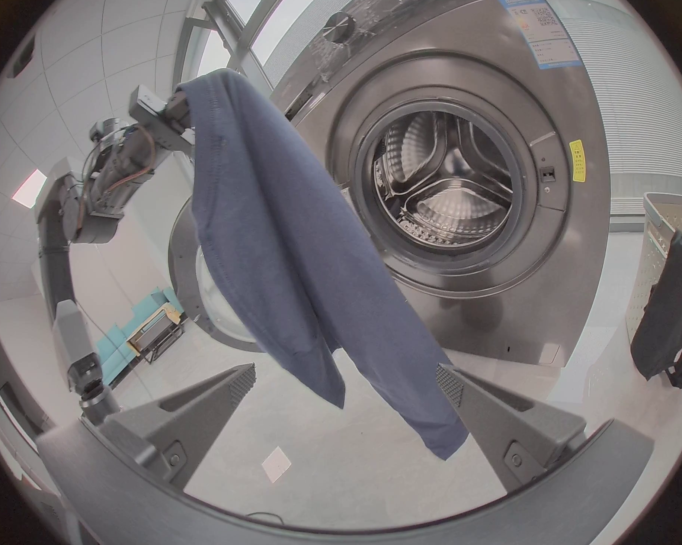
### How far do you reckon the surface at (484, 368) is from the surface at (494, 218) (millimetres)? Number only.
432

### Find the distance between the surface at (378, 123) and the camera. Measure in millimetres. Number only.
272

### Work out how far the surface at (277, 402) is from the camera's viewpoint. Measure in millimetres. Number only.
631

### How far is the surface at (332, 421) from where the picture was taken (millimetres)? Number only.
491

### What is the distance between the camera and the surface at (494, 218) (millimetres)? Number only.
472

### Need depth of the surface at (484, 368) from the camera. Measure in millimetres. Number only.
414

